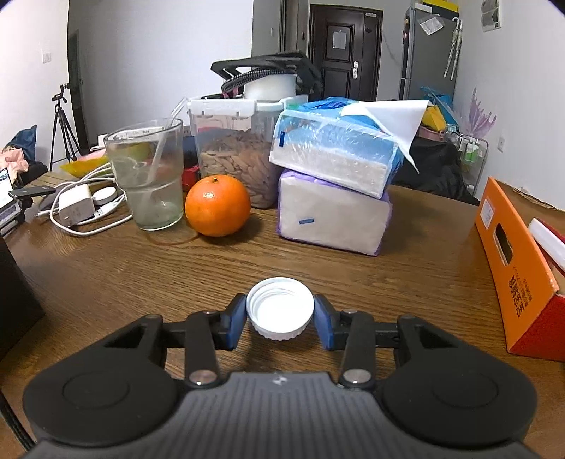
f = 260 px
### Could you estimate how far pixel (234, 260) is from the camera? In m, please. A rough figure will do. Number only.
0.24

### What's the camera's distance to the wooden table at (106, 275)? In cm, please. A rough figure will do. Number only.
21

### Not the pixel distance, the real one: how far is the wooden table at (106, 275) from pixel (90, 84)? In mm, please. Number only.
4074

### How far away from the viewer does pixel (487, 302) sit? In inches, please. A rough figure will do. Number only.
8

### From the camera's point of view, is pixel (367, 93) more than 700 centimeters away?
No.

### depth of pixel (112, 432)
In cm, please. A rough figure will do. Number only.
3

